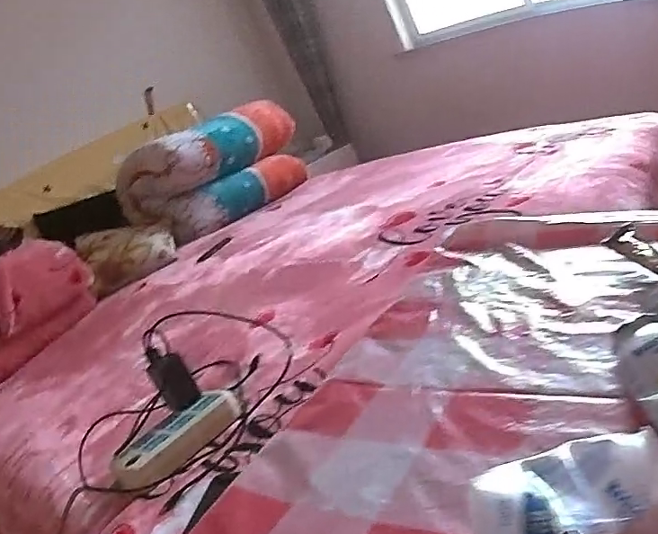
Question: So how far away from us is the point at 248,35 in this picture?
A) 162 cm
B) 309 cm
C) 588 cm
D) 1119 cm
Answer: B) 309 cm

Question: what is distance of the point at 511,372 to the camera
A) 33 cm
B) 71 cm
C) 155 cm
Answer: A) 33 cm

Question: Depth of the point at 395,194 from the viewer?
A) 66 cm
B) 139 cm
C) 31 cm
Answer: B) 139 cm

Question: Please estimate how far the point at 248,35 lies from the point at 576,428.
A) 150 cm
B) 221 cm
C) 478 cm
D) 325 cm
Answer: D) 325 cm

